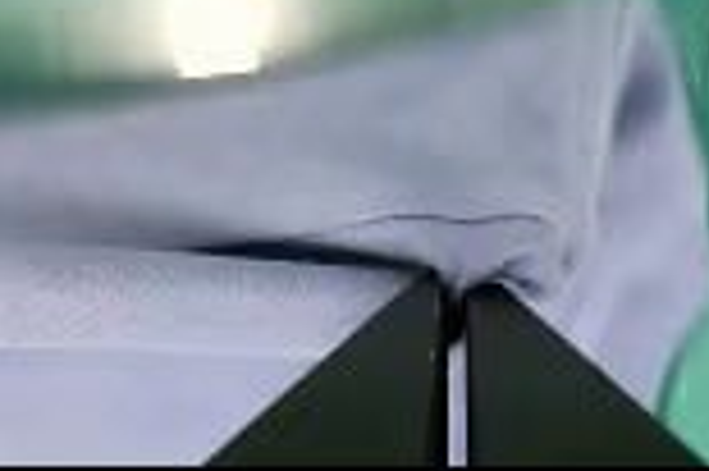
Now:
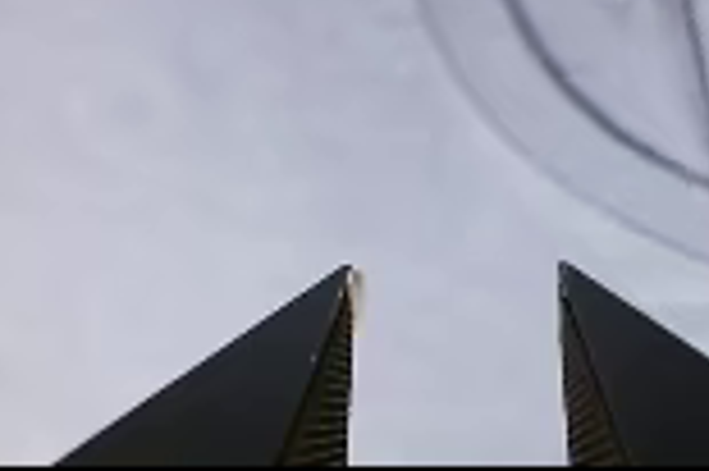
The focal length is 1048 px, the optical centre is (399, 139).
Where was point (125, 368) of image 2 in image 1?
out of view
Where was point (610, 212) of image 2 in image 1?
out of view
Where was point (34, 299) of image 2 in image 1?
out of view
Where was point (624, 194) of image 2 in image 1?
out of view
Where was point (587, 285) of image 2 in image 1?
on the gripper
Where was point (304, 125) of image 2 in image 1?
out of view
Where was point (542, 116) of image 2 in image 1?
out of view
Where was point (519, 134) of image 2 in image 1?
out of view
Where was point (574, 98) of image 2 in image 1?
out of view
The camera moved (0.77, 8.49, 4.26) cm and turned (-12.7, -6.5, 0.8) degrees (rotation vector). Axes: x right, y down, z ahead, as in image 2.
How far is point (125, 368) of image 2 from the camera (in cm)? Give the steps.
In image 1: out of view, so can't triangulate
Depth: about 40.5 cm
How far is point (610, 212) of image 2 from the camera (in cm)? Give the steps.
In image 1: out of view, so can't triangulate
Depth: about 30.8 cm
